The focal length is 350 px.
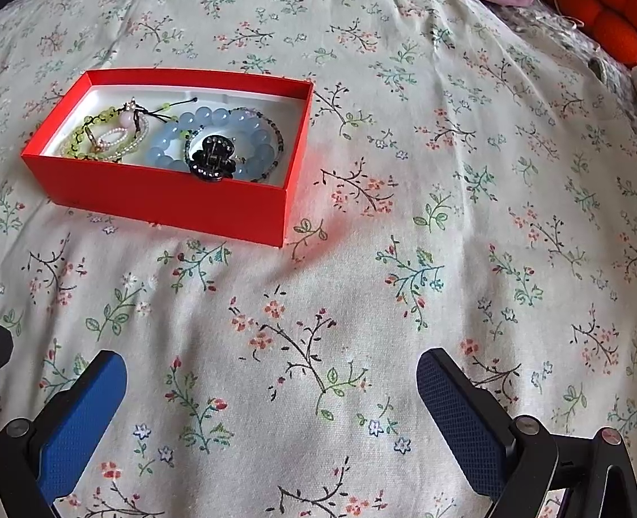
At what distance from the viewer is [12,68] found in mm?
276

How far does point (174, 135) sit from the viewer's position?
7.67 inches

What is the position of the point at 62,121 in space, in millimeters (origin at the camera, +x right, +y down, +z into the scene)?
(-182, -101, 188)

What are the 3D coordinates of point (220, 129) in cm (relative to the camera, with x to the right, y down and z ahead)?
(-6.1, -8.3, 20.6)

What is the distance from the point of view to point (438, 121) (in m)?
0.277

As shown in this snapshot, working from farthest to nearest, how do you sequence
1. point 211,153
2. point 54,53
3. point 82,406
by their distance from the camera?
point 54,53 > point 211,153 > point 82,406

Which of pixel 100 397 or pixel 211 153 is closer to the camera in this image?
pixel 100 397

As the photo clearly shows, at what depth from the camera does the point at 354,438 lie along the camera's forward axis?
0.524 ft

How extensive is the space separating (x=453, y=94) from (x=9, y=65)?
56.4 centimetres

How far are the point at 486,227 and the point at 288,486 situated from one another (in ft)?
0.687

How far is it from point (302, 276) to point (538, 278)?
169mm

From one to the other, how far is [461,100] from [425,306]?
0.212 m

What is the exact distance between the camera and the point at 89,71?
19.7 cm

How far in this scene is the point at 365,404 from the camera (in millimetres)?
171

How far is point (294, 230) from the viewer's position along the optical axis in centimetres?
21.9

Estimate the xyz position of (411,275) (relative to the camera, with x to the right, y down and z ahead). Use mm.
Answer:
(56, 10, 207)

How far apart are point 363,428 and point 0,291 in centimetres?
25.1

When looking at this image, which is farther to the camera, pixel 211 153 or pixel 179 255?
pixel 179 255

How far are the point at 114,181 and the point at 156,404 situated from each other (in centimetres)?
12.8

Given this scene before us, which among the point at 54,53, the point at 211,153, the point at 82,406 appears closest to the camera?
the point at 82,406

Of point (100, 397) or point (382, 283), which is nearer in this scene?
point (100, 397)

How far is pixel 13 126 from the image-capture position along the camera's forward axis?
0.753ft

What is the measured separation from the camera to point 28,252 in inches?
7.15
